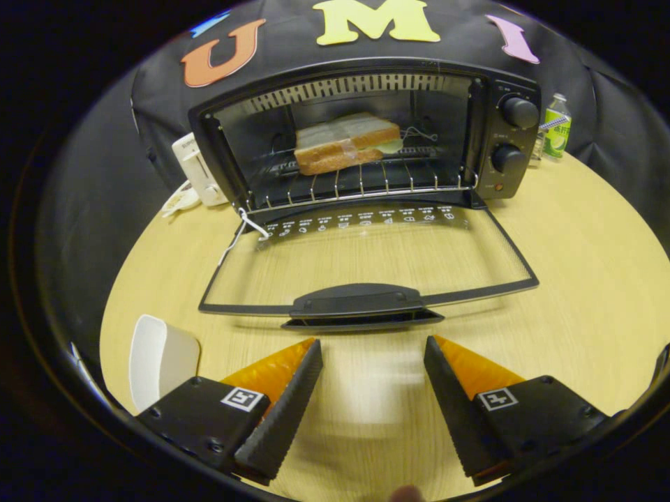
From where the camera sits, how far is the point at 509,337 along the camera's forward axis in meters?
0.114

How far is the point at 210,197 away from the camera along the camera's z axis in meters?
0.310

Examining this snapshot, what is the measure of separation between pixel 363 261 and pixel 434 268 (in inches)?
2.30

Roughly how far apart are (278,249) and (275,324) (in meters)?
0.085

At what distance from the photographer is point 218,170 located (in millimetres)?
189

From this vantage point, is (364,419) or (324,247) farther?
(324,247)

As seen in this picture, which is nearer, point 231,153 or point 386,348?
point 386,348

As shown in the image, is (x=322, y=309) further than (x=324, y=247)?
No

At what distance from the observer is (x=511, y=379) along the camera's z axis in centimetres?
6.2

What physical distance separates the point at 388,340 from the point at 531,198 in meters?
0.271

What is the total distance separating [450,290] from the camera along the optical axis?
149 millimetres

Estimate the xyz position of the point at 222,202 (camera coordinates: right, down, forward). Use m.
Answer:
(-0.183, -0.087, 0.320)

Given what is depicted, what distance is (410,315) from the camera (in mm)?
129

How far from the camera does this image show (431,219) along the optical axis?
0.667ft

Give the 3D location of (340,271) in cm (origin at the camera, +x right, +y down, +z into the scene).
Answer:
(0.5, 1.9, 18.4)

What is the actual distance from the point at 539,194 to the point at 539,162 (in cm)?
12.7

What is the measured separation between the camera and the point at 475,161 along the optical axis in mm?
160

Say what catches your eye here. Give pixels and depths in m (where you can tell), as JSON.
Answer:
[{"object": "white rounded plate", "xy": [160, 358]}, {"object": "pale wooden round table", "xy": [585, 306]}, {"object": "green-labelled bottle", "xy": [560, 132]}, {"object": "wire rack", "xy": [359, 182]}, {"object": "black toaster oven", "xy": [370, 135]}, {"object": "white power strip", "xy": [199, 167], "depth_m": 0.256}]
